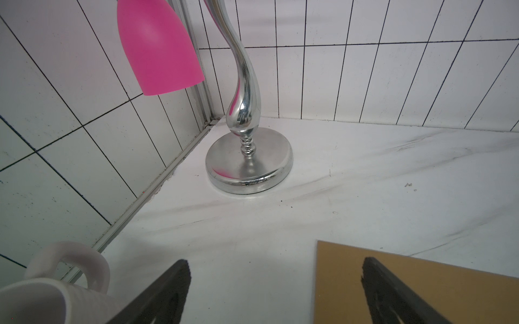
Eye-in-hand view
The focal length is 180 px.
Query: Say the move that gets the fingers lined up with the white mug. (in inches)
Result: left: 4.7 and down: 1.5
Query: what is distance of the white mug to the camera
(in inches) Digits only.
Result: 4.5
